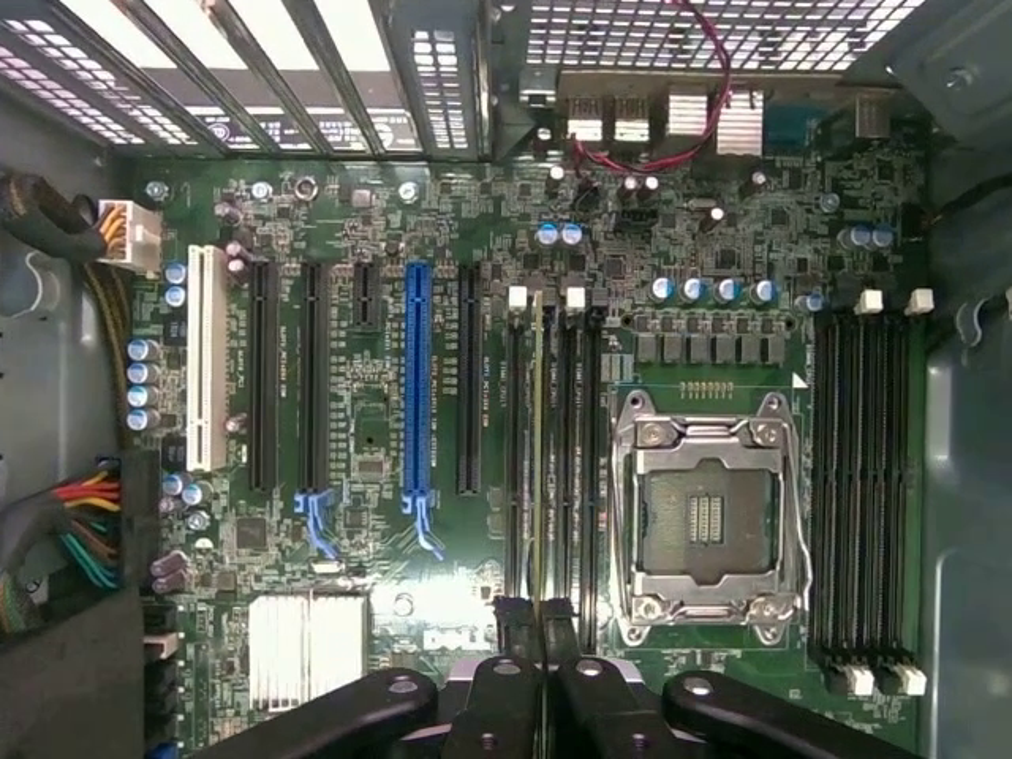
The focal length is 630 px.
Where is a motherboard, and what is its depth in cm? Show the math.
Position in the image: (451, 388)
Endpoints: (136, 441), (921, 437)
Span in pixels = √((921 − 136)² + (441 − 437)²) = 785 px
Physical span ≈ 31.9 cm
Depth = focal length × physical span ÷ span in pixels = 630 × 31.9 ÷ 785 = 25.6 cm
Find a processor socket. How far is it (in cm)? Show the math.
Position in the image: (707, 546)
Endpoints: (709, 621), (711, 416)
Span in pixels = √((711 − 709)² + (621 − 416)²) = 205 px
Physical span ≈ 8.3 cm
Depth = focal length × physical span ÷ span in pixels = 630 × 8.3 ÷ 205 = 25.5 cm
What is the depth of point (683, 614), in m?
0.250
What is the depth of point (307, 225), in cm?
25.0
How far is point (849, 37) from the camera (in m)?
0.193
